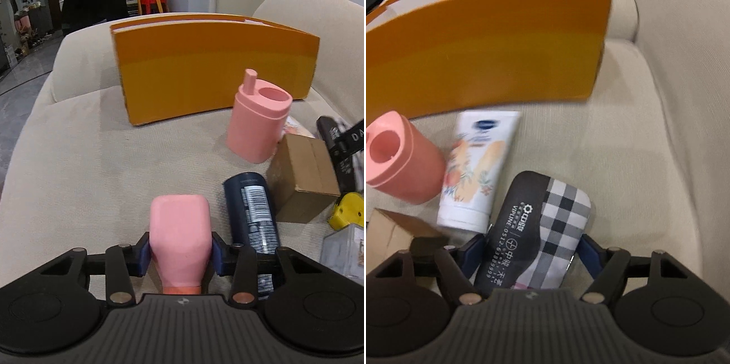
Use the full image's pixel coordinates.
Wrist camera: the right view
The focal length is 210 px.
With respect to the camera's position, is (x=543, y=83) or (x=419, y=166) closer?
(x=419, y=166)

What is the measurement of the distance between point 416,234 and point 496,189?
74 mm

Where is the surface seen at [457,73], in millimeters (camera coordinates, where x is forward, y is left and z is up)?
(157, 78, 97)

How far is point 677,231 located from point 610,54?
264mm

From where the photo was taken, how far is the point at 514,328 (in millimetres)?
43

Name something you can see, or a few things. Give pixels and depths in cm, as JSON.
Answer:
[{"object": "black-and-plaid zip case", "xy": [535, 224], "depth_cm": 13.2}]

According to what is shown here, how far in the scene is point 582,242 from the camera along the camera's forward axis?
5.10 inches

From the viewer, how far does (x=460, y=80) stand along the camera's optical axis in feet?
0.540

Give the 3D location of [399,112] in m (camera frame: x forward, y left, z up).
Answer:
(0.181, 0.161, 0.079)

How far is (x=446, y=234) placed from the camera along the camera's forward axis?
6.41 inches

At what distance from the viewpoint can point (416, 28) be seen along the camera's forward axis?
0.103 meters

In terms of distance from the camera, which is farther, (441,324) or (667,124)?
(667,124)

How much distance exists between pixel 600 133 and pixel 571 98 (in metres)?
0.047

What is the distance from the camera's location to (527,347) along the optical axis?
37mm

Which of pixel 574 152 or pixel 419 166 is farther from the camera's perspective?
pixel 574 152

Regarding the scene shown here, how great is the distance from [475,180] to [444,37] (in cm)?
11.9

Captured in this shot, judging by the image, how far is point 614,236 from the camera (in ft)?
0.581

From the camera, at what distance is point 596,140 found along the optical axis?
0.205 metres
